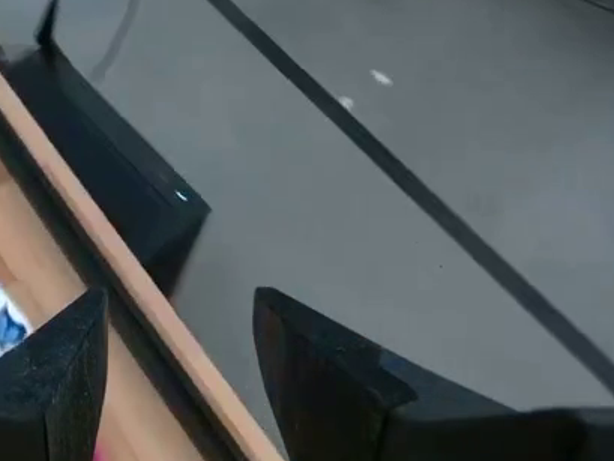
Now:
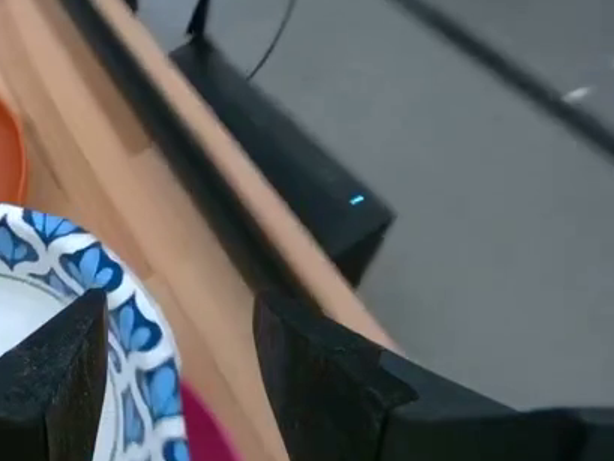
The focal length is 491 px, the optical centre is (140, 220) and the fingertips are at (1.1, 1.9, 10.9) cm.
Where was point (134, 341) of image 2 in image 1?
[8, 338]
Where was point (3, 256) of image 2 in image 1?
out of view
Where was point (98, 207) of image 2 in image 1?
out of view
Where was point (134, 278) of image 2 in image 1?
[4, 290]
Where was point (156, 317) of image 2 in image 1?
[22, 319]
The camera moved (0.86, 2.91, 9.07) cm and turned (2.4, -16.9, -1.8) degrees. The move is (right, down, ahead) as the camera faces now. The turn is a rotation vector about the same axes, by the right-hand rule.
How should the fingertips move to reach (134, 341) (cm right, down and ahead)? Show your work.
Match in image 1: (8, 338)
Lens distortion: small
Corrected for the turn = (8, 338) rotated by (-2.4, 16.9, 1.8) degrees = (151, 354)
Parallax in x = 151 - 134 = 17 px
Pixels from centre = 151 - 140 = 11 px
Depth = (focal length * move right - pixels from centre * move ahead) / parallax = (491 * 0.86 - 11 * 9.07) / 17 = (422.26 - 99.77) / 17 = 322.49 / 17 = 19.0 cm
Right of the camera = (x - centre x) * depth / focal length = (134 - 140) * 19.0 / 491 = -0.2 cm
Down from the camera = (y - centre y) * depth / focal length = (341 - 220) * 19.0 / 491 = 4.7 cm
From the fingertips = (right, down, depth) - fingertips = (-0.2, 4.7, 19.0) - (1.1, 1.9, 10.9) = (-1.3, 2.8, 8.1) cm
Between the fingers? no
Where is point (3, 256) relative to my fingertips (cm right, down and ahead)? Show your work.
Match in image 1: out of view, so can't triangulate
Depth by eye: about 21.6 cm
Right of the camera = (x - centre x) * depth / focal length = (3 - 140) * 21.6 / 491 = -6.0 cm
Down from the camera = (y - centre y) * depth / focal length = (256 - 220) * 21.6 / 491 = 1.6 cm
From the fingertips = (right, down, depth) - fingertips = (-6.0, 1.6, 21.6) - (1.1, 1.9, 10.9) = (-7.1, -0.3, 10.7) cm
Between the fingers? no
